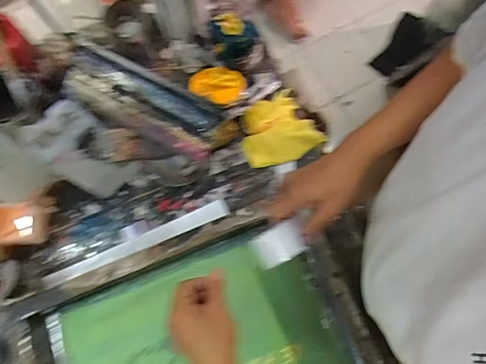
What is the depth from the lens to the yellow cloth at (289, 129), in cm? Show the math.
Edge pixels: (247, 162), (313, 120)
Physical size parallel to the image plane ≈ 15.1 cm
Size in pixels = sqrt((313 - 247)^2 + (162 - 120)^2) = 78 px
Focal length ≈ 370 px
Distance from the camera = focal length * physical size / size in pixels = 370 * 15.1 / 78 = 71.6 cm
